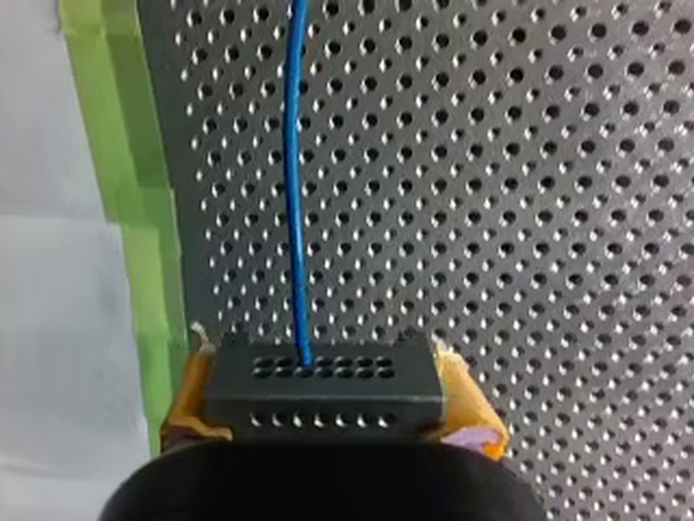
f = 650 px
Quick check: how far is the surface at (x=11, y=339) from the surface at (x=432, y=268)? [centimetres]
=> 34
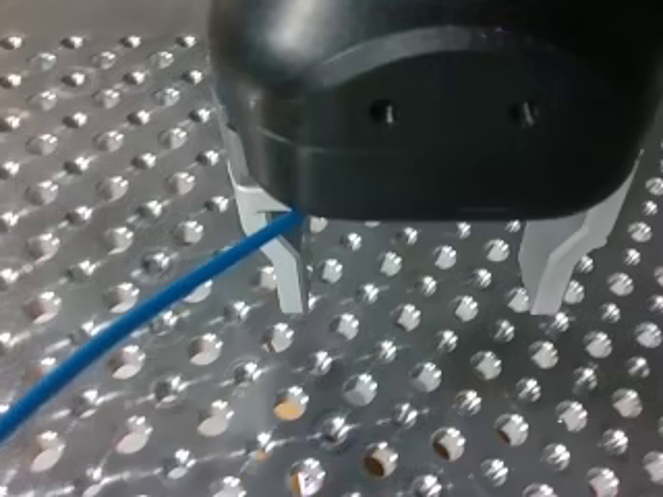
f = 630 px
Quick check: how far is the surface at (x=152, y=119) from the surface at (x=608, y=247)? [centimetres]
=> 17
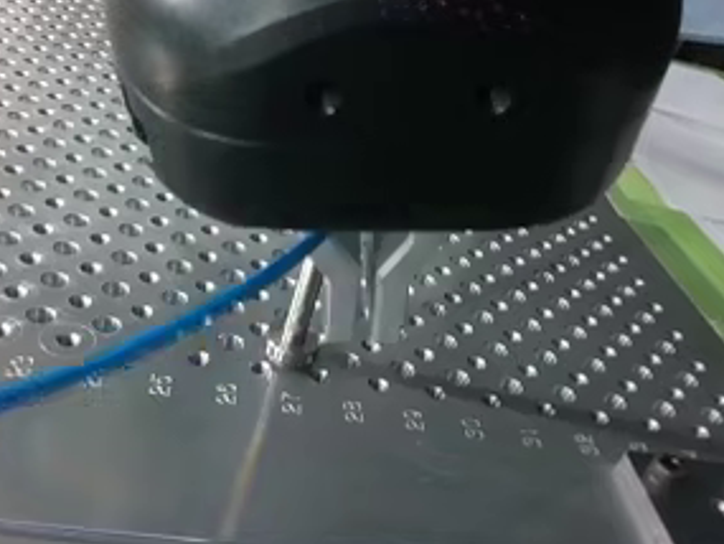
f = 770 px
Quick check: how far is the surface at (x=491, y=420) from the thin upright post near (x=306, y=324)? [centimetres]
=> 7
